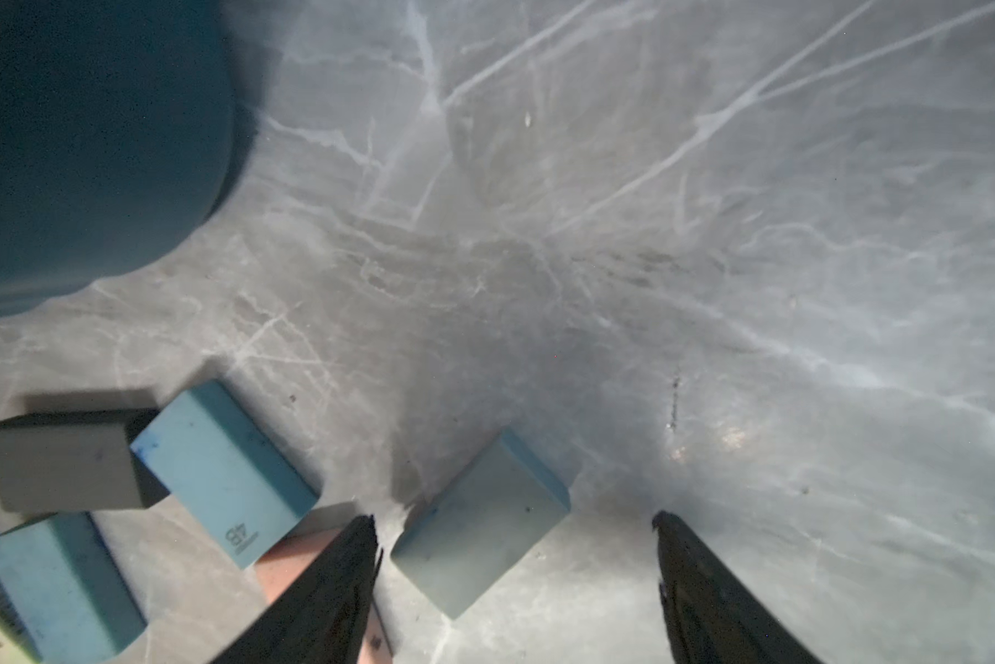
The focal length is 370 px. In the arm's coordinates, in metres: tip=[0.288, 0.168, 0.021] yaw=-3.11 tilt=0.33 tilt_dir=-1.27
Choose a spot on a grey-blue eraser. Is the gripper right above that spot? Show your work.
Grey-blue eraser: at (503, 503)
Where the gripper would land: (519, 535)
Offset right in the image: about -0.004 m
Offset up in the image: about 0.008 m
Image right, in the arm's axes = (cos(yaw), sin(yaw)) = (cos(-3.11), sin(-3.11)) = (-1.000, -0.032)
Image up, in the arm's axes = (-sin(yaw), cos(yaw)) = (0.032, -1.000)
Move = offset right * image right + offset up * image up = -0.004 * (-1.000, -0.032) + 0.008 * (0.032, -1.000) = (0.004, -0.008) m
Target = tip + move = (0.288, 0.168) + (0.004, -0.008) = (0.292, 0.160) m
Length of the move = sqrt(0.004^2 + (-0.008)^2) = 0.009 m
Lined up (within 0.02 m)? 0.009 < 0.02, so yes
